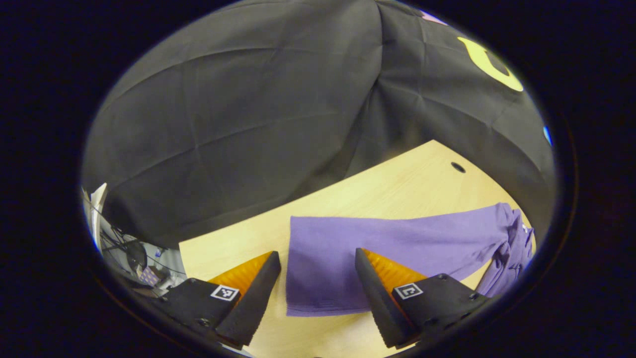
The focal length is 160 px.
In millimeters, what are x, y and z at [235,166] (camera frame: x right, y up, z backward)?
(-356, 81, -625)

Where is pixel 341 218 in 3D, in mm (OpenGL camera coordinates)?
(32, -53, -207)

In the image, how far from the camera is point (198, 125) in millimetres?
432

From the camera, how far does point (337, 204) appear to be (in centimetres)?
23.3

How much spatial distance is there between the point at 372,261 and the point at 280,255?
0.101 m

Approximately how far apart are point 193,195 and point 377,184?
742 mm

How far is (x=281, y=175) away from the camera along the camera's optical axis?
2.595 ft

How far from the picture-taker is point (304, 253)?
0.539ft

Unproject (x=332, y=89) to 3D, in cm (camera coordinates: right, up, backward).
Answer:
(7.3, 50.8, -63.9)

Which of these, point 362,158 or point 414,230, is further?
point 362,158

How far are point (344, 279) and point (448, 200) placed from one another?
273 millimetres

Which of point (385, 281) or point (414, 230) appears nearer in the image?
point (385, 281)

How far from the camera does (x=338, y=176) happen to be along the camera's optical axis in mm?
1059

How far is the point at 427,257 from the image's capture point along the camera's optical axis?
6.06 inches

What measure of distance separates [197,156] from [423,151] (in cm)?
81.6

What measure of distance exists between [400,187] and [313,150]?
0.604 metres

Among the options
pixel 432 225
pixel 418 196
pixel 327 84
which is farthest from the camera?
pixel 327 84

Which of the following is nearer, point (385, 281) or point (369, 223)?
point (385, 281)

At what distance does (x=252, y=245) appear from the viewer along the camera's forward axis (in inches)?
6.59

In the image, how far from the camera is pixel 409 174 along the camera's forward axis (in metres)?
0.306

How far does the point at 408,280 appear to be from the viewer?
3.00 inches

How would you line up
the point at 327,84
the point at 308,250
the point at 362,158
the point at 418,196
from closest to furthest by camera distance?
1. the point at 308,250
2. the point at 418,196
3. the point at 327,84
4. the point at 362,158

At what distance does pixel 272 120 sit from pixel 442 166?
646 millimetres
